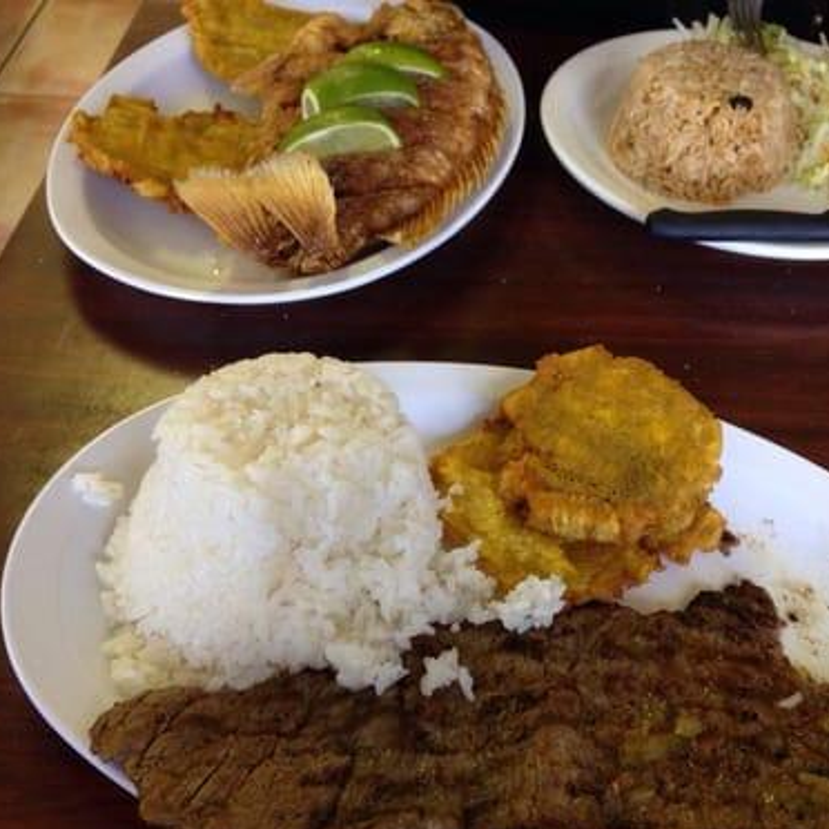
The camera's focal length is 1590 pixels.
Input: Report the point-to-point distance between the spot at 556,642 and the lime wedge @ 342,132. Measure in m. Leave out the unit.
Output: 0.295
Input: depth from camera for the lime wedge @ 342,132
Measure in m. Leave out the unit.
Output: 0.766
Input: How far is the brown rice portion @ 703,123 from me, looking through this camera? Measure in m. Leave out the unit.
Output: 0.809
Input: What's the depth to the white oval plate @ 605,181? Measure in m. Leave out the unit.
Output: 0.797
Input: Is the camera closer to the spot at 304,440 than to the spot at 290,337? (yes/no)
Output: yes
